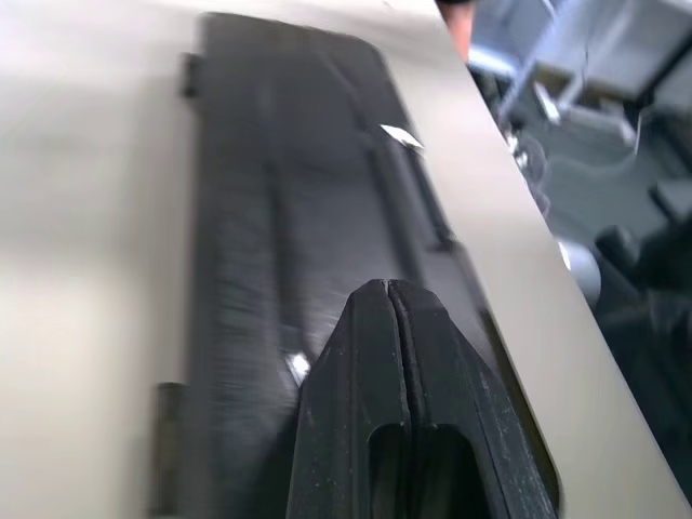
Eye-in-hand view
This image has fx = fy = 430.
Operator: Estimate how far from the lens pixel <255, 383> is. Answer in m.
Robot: 0.09 meters
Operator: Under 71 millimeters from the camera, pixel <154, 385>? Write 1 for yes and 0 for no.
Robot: 0
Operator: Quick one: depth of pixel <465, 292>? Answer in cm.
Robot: 14 centimeters
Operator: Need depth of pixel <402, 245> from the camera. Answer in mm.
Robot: 134 millimeters
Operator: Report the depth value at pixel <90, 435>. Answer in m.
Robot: 0.09 meters
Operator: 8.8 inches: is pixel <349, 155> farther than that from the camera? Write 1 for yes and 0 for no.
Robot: 0
